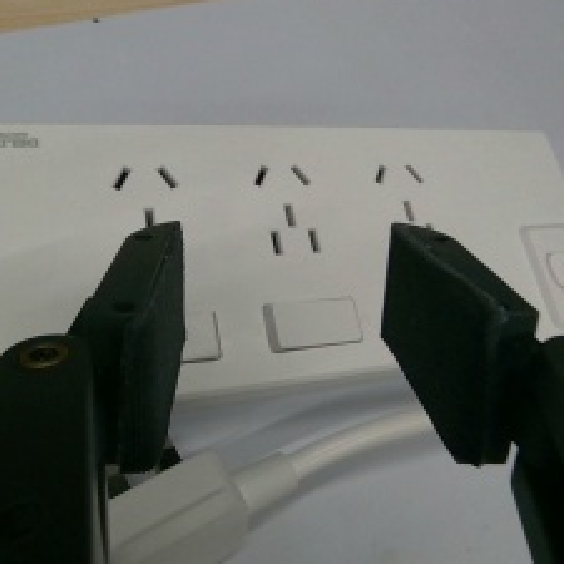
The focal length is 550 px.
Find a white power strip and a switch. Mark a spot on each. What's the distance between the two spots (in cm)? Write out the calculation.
White power strip: at (287, 196), depth ≈ 17.5 cm
Switch: at (309, 324), depth ≈ 15.9 cm
Offset in the image plane ≈ 4.0 cm
Depth offset = 17.5 - 15.9 = 1.6 cm
Straight-line distance = sqrt(offset in the image plane^2 + depth offset^2) = sqrt(4.0^2 + 1.6^2) = 4.3 cm
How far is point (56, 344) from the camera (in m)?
0.08
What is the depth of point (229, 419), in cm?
16.6
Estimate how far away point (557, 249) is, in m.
0.19
